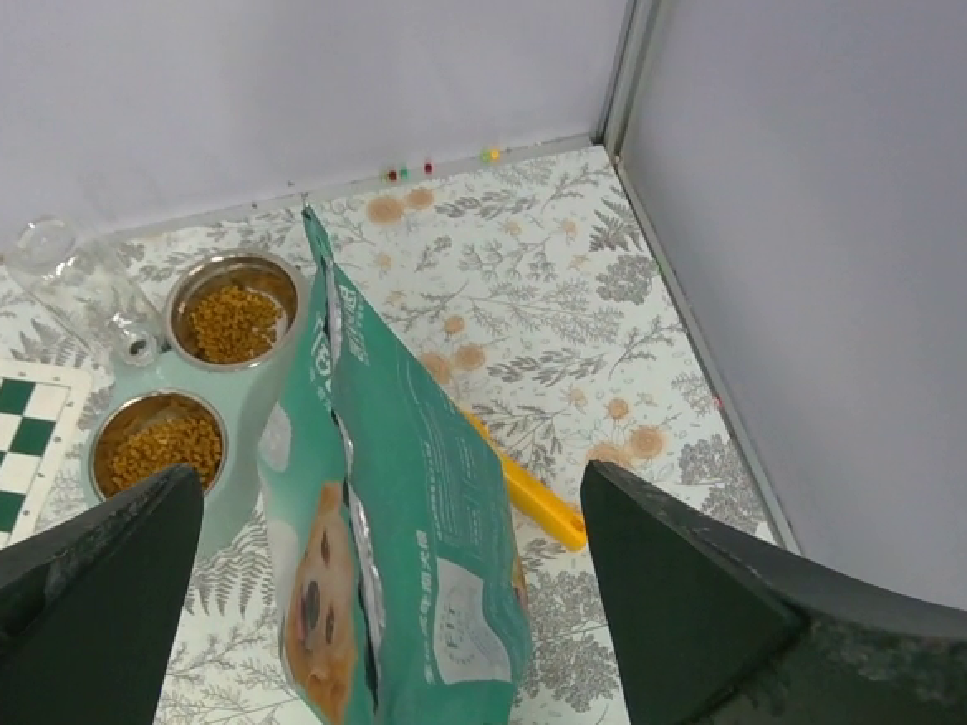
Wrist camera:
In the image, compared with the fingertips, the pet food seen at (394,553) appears lower.
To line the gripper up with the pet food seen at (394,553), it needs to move 0.001 metres to the right.
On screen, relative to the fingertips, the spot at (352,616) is lower.
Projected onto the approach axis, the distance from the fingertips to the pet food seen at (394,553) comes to 0.048 metres.
